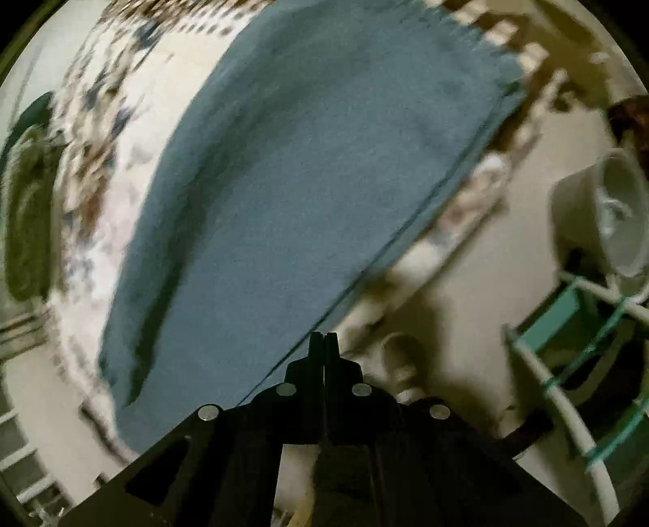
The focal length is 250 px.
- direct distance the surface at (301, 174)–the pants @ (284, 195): 1.9 cm
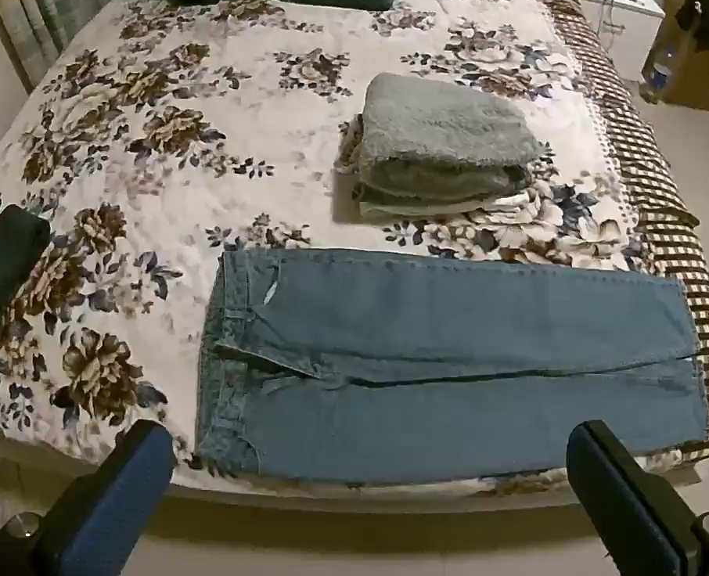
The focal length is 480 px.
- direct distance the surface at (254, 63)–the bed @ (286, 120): 25.9 cm
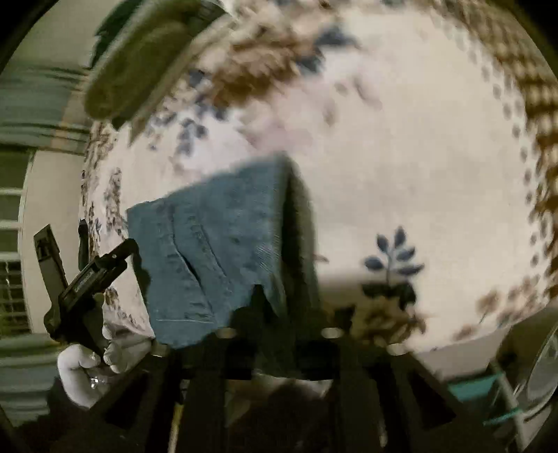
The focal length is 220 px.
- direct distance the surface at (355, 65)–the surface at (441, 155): 14.8 cm
